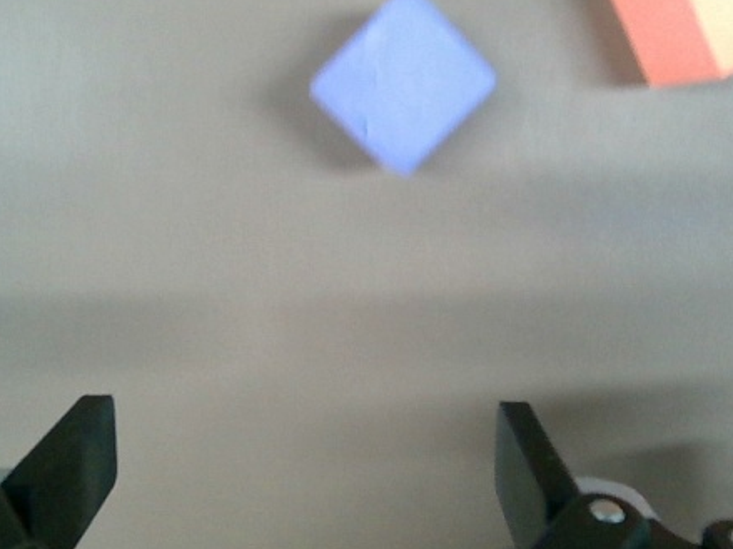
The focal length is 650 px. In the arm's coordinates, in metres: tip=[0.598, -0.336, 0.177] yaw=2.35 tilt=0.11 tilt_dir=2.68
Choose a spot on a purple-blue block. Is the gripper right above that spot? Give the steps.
Purple-blue block: pixel (403, 82)
Where the gripper would land: (292, 289)
Error right in the picture ≈ 0.050 m
Error up in the picture ≈ 0.101 m
Picture right, in the arm's axes = (cos(yaw), sin(yaw)) = (cos(2.35), sin(2.35)) = (-0.703, 0.711)
Picture up, in the arm's axes = (-sin(yaw), cos(yaw)) = (-0.711, -0.703)
Move = error right * picture right + error up * picture up = 0.050 * (-0.703, 0.711) + 0.101 * (-0.711, -0.703) = (-0.107, -0.035) m
Target = tip + move = (0.598, -0.336) + (-0.107, -0.035) = (0.491, -0.371) m
Length of the move = sqrt((-0.107)^2 + (-0.035)^2) = 0.113 m
Lined up (within 0.02 m)? 0.113 >= 0.02, so no
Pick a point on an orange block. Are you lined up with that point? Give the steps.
Orange block: pixel (715, 5)
Where the gripper would land: (292, 289)
Error right in the picture ≈ 0.196 m
Error up in the picture ≈ 0.136 m
Picture right, in the arm's axes = (cos(yaw), sin(yaw)) = (cos(2.35), sin(2.35)) = (-0.703, 0.711)
Picture up, in the arm's axes = (-sin(yaw), cos(yaw)) = (-0.711, -0.703)
Move = error right * picture right + error up * picture up = 0.196 * (-0.703, 0.711) + 0.136 * (-0.711, -0.703) = (-0.234, 0.044) m
Target = tip + move = (0.598, -0.336) + (-0.234, 0.044) = (0.364, -0.292) m
Length of the move = sqrt((-0.234)^2 + 0.044^2) = 0.238 m
Lined up (within 0.02 m)? 0.238 >= 0.02, so no
